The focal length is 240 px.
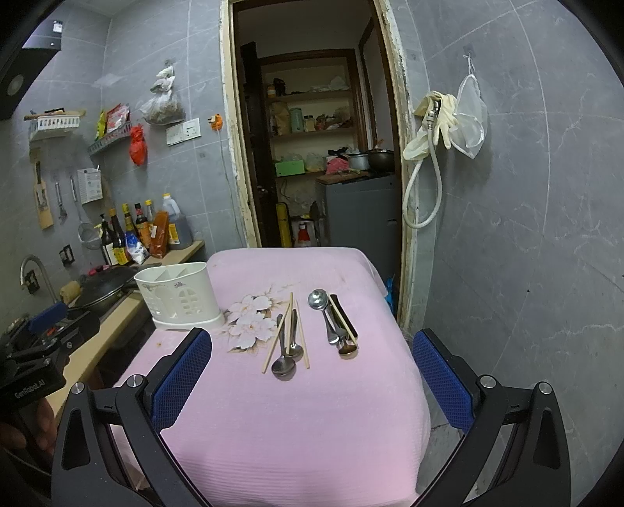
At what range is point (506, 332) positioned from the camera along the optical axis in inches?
20.23

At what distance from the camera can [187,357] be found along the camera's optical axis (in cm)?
8.1

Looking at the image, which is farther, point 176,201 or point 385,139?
point 385,139

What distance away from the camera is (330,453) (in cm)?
20.6

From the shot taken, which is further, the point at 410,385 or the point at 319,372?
the point at 319,372

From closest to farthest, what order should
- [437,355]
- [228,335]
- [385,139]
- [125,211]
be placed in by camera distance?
1. [437,355]
2. [228,335]
3. [125,211]
4. [385,139]

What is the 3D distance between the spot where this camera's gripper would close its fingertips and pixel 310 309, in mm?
356

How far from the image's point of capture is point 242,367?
34.7cm

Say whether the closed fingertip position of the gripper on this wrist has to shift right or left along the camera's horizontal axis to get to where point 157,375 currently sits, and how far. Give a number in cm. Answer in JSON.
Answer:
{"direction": "left", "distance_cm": 5.6}

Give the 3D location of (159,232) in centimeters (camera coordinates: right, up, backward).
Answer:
(-63.3, 11.8, -86.8)

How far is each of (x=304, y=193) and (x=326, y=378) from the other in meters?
2.023

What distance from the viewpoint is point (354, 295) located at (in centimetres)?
49.4

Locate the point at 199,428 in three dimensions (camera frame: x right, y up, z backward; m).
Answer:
(-0.147, -0.226, -0.237)

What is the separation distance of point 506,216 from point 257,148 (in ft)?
5.336

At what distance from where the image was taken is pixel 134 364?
0.342 meters

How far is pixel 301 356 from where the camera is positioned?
361mm

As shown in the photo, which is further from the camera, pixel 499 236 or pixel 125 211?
pixel 125 211

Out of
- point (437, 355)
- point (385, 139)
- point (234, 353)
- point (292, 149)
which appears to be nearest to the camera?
point (437, 355)

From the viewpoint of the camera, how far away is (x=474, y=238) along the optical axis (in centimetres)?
68.5

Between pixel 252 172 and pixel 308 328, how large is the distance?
852 millimetres

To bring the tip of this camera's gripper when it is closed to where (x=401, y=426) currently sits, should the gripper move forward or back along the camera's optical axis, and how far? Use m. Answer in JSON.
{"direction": "forward", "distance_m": 0.094}

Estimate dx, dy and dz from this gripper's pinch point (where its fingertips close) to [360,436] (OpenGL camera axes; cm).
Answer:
(6.0, -17.2, -9.3)

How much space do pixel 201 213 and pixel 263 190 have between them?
782 millimetres

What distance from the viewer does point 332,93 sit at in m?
1.806

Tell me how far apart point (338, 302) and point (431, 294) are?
0.837m

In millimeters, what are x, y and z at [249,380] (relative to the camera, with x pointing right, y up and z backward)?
(-91, -181, -322)

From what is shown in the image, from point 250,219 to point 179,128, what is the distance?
1.759 ft
